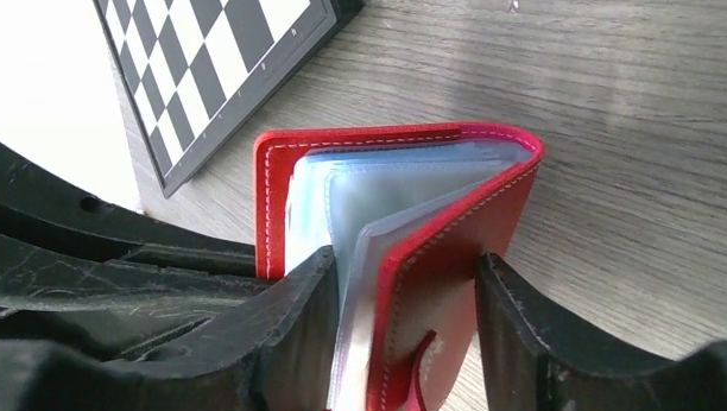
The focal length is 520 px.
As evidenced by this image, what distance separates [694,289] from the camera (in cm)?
13.0

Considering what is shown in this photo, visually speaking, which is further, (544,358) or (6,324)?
(6,324)

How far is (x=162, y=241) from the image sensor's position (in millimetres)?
171

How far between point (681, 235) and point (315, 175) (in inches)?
3.88

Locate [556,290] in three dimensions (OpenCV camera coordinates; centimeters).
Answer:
(6.6, 2.9, 16.9)

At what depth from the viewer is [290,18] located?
0.709 ft

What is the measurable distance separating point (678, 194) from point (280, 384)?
0.111 m

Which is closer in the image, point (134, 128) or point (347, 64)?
point (347, 64)

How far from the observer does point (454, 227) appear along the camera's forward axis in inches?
4.48

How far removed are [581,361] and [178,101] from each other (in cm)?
34.1

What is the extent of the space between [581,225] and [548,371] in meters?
0.104

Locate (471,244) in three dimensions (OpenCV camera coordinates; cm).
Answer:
(2.7, 1.0, 12.5)

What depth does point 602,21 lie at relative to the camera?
130 millimetres

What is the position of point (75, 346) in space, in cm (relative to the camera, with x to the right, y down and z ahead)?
(-8.9, 4.4, 17.1)

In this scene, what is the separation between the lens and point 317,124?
26.3cm

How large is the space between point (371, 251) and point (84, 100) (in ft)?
1.983

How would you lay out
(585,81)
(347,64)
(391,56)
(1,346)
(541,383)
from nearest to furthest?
(1,346), (541,383), (585,81), (391,56), (347,64)

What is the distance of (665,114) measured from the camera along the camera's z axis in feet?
0.405

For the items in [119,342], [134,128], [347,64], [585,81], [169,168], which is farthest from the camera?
[134,128]

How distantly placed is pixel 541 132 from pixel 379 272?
0.268ft

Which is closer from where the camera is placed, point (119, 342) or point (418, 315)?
point (418, 315)

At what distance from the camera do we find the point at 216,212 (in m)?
0.426

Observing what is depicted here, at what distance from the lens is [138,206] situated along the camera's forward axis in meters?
0.663
